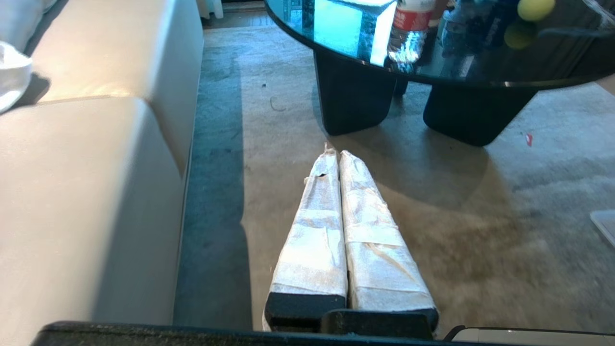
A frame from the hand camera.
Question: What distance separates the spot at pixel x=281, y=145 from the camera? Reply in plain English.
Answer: In camera coordinates, the spot at pixel x=281, y=145 has a depth of 106.5 centimeters.

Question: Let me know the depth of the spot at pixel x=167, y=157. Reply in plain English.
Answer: Judging by eye, the spot at pixel x=167, y=157 is 62.2 centimeters from the camera.

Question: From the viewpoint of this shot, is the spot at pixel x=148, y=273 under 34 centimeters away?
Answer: No.

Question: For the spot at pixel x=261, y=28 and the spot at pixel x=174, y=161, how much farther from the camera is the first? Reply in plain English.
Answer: The spot at pixel x=261, y=28 sits deeper in the scene than the spot at pixel x=174, y=161, by 97.0 centimeters.

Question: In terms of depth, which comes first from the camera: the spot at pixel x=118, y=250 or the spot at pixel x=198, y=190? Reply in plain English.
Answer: Of the spot at pixel x=118, y=250 and the spot at pixel x=198, y=190, the camera is closer to the spot at pixel x=118, y=250.

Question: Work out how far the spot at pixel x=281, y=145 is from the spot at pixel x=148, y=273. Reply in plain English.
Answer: The estimated distance from the spot at pixel x=148, y=273 to the spot at pixel x=281, y=145 is 67.2 centimeters.

